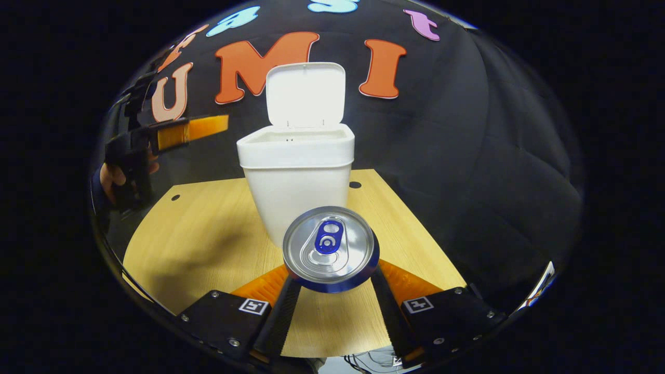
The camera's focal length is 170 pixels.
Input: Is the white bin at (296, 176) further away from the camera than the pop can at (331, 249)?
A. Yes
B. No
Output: A.
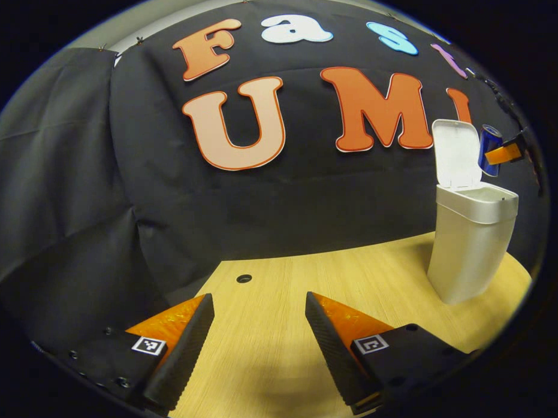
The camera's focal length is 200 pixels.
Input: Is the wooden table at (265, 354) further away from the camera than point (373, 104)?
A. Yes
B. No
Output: B.
